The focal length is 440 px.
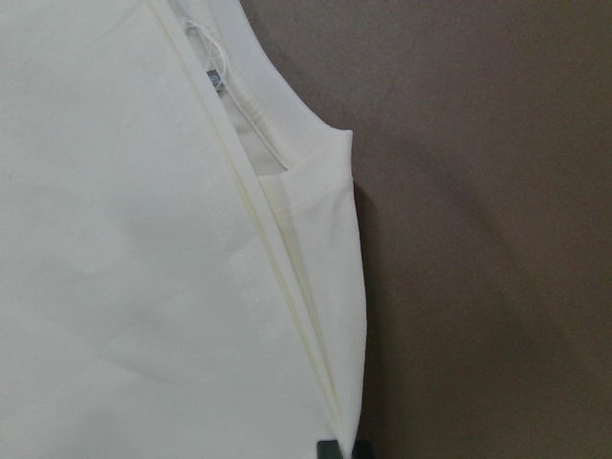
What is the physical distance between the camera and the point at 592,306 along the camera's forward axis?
7.59 inches

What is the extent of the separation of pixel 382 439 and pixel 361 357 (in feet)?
0.15

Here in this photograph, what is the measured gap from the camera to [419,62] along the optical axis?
0.734 feet

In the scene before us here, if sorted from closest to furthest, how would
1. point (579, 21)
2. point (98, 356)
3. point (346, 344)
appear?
point (346, 344)
point (579, 21)
point (98, 356)

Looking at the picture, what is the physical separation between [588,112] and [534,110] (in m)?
0.02

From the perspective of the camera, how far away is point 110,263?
24.4 cm

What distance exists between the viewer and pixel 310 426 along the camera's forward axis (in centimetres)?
19.6

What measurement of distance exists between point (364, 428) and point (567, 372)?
3.65 inches

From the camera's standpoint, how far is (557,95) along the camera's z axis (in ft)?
0.68

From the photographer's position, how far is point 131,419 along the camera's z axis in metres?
0.23

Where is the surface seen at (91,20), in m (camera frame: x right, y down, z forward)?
(-0.130, -0.125, 0.266)

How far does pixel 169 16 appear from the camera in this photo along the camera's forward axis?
0.25 metres

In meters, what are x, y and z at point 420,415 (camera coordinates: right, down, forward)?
(0.052, 0.086, 0.202)

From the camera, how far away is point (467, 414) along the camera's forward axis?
198mm

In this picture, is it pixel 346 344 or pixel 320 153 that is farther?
pixel 320 153

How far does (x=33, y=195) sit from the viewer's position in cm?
26.2

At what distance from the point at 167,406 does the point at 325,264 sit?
0.362ft

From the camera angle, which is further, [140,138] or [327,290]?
[140,138]

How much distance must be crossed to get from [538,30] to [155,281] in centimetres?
23.1

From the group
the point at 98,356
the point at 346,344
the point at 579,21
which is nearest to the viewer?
the point at 346,344

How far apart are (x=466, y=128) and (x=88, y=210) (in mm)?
209

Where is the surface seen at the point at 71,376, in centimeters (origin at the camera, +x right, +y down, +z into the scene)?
(-12.8, 8.1, 24.0)

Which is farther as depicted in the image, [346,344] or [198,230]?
[198,230]
